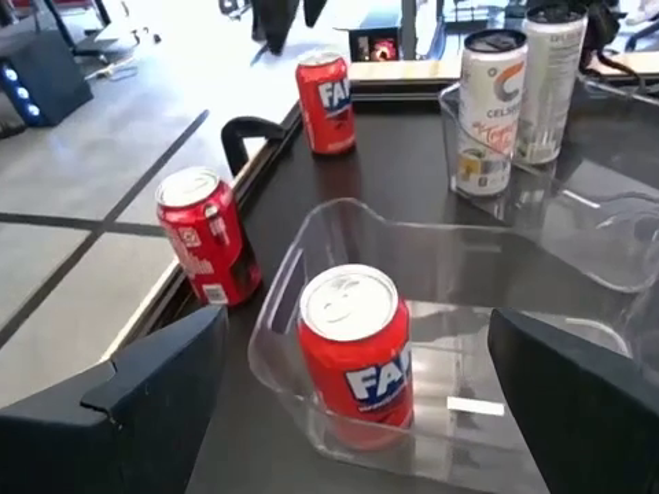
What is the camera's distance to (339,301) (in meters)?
0.244

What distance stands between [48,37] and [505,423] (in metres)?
3.262

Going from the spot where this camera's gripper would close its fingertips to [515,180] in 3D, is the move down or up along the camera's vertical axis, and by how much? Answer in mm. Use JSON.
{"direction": "up", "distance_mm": 87}

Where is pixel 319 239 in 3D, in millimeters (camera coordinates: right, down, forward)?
(-8, -6, 343)

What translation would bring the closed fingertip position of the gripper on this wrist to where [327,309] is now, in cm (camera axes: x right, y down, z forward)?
(-0.9, 1.4, 13.2)

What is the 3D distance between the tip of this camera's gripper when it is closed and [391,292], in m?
0.136

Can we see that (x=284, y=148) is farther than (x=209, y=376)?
Yes

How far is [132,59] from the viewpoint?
3454mm

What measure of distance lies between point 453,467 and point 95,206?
2174 millimetres

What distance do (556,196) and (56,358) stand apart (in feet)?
5.159

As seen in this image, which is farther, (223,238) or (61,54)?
(61,54)

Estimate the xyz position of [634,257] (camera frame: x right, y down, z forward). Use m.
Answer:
(0.227, 0.008, 0.332)

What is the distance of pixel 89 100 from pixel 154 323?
320.1cm

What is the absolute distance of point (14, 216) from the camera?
6.896ft

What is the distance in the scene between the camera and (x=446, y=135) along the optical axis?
0.474 meters

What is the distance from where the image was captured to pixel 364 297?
0.802ft

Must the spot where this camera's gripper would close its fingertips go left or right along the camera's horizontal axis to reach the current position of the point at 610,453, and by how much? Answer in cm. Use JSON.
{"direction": "right", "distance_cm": 3.6}

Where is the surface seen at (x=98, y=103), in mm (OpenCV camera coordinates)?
(-1563, -968, 2952)

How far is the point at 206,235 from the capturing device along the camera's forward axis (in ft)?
1.193

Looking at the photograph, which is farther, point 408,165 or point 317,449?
point 408,165

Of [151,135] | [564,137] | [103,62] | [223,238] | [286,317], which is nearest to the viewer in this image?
[286,317]

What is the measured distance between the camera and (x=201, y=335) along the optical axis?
0.282ft

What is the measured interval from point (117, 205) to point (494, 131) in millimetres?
1980

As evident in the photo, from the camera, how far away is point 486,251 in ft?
1.169

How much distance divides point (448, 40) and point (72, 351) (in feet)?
7.684

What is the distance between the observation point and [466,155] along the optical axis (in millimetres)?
465

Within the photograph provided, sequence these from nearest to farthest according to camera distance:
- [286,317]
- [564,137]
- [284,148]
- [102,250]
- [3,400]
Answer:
[286,317] < [564,137] < [284,148] < [3,400] < [102,250]
